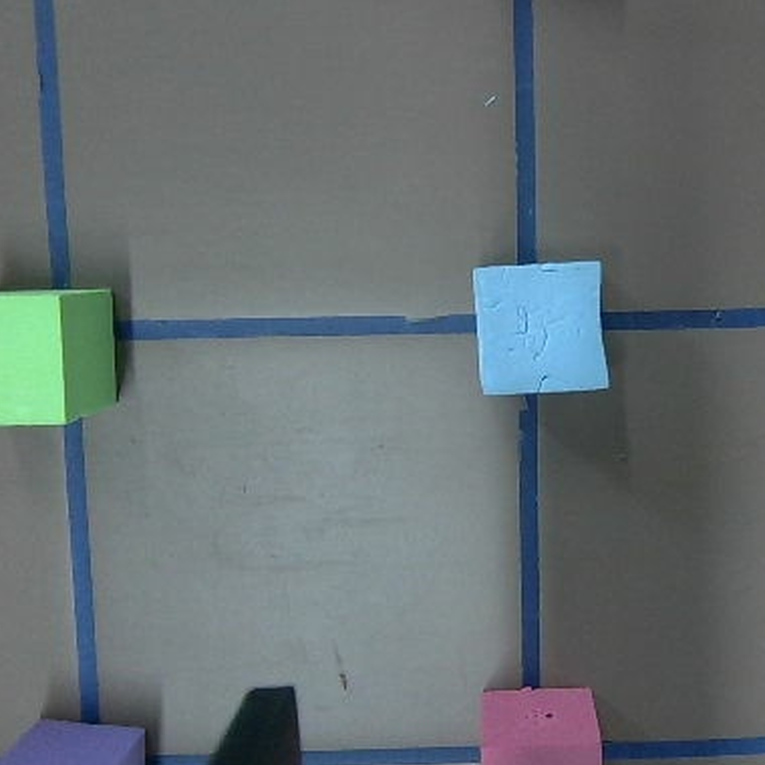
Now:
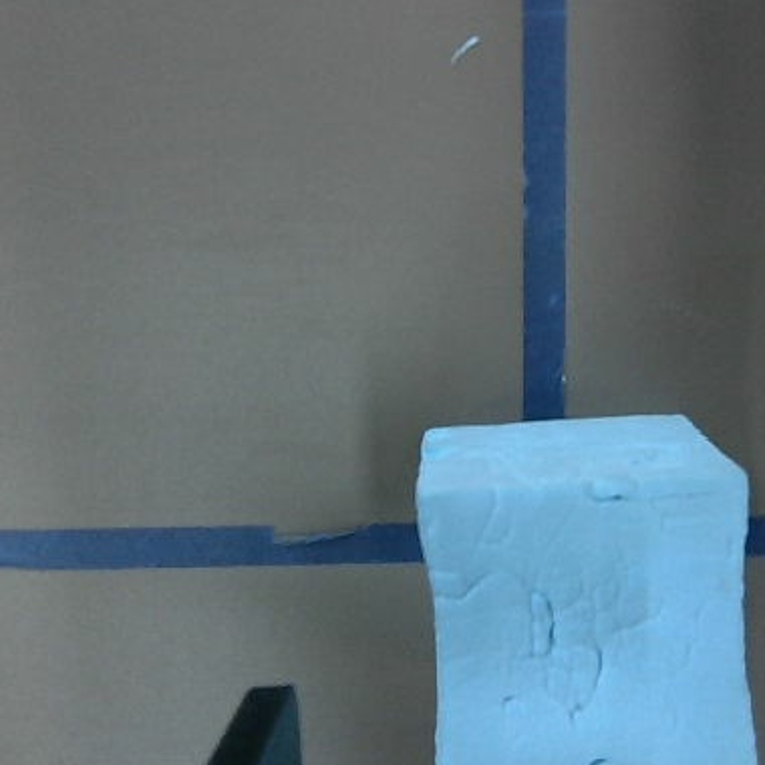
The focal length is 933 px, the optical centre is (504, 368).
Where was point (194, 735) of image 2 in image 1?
[367, 415]
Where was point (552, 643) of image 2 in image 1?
[527, 328]
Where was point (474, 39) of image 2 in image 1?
[493, 97]
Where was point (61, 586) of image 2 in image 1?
[308, 343]
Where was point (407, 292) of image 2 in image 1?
[465, 208]
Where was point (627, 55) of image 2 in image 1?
[561, 103]
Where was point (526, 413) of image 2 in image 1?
[518, 263]
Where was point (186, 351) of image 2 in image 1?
[367, 235]
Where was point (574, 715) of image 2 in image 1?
[536, 356]
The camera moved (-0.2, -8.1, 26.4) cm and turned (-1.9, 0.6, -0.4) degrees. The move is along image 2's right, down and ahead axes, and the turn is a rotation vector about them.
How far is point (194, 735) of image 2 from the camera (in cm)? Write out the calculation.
Match in image 1: (367, 415)
Lens distortion: small
Corrected for the turn = (367, 415) rotated by (1.9, -0.6, 0.4) degrees = (357, 383)
Parallax in y = 383 - 735 = -352 px
Pixels from centre = 383 - 368 = 15 px
Depth = (focal length · move down - pixels from centre · move ahead) / parallax = (933 · (-8.1) - 15 · 26.4) / (-352) = (-7557.3 - 396) / (-352) = -7953.3 / (-352) = 22.6 cm
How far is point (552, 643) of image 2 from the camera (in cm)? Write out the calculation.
Match in image 1: (527, 328)
Lens distortion: small
Corrected for the turn = (527, 328) rotated by (1.9, -0.6, 0.4) degrees = (518, 297)
Parallax in y = 297 - 643 = -346 px
Pixels from centre = 297 - 368 = -71 px
Depth = (focal length · move down - pixels from centre · move ahead) / parallax = (933 · (-8.1) - (-71) · 26.4) / (-346) = (-7557.3 - (-1874.4)) / (-346) = -5682.9 / (-346) = 16.4 cm
